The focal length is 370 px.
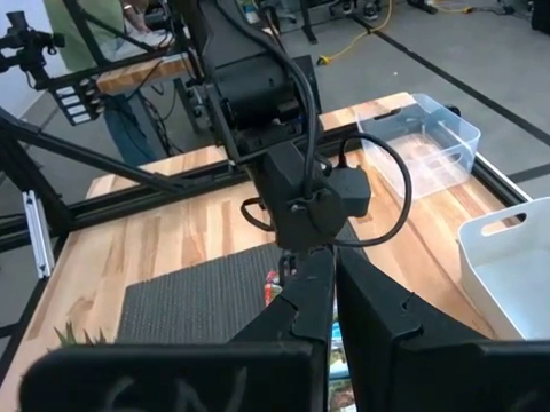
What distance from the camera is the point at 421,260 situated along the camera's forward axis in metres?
0.487

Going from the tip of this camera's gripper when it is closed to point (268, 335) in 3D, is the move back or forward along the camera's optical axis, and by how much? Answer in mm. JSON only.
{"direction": "back", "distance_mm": 48}

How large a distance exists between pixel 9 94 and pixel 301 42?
2.972m

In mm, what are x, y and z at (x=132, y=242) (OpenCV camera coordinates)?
(-248, 63, 676)

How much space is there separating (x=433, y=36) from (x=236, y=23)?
3.828 metres

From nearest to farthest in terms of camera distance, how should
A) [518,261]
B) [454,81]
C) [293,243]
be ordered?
[293,243] → [518,261] → [454,81]

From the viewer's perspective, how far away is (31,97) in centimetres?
393.9

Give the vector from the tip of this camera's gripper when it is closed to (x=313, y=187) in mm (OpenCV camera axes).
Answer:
(11, -32, 178)

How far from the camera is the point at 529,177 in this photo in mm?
1723

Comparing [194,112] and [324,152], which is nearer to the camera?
[324,152]

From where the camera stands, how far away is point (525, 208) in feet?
1.345

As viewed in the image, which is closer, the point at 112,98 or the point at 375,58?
the point at 112,98

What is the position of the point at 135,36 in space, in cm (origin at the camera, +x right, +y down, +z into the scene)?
(-65.4, -80.5, 180.1)

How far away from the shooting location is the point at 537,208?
0.409 metres

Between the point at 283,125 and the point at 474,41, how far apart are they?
362.3 cm

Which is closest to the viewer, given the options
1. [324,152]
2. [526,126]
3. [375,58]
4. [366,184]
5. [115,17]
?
[366,184]

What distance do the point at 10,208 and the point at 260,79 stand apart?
10.201 ft

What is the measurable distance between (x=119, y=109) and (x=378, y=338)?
1.870 meters

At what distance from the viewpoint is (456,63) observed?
2.914 m

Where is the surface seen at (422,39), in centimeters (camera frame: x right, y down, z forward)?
(143.2, -162.0, 348.7)

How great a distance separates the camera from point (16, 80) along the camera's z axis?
3766mm

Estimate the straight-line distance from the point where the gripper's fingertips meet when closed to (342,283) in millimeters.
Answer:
17

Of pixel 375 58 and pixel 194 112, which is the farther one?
pixel 375 58

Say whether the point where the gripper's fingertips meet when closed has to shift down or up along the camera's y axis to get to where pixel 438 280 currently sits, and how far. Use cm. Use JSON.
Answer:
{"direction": "down", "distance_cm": 7.7}

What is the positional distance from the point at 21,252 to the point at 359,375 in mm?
2733

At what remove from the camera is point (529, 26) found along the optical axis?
313.6 centimetres

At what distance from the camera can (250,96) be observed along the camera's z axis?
29.8 cm
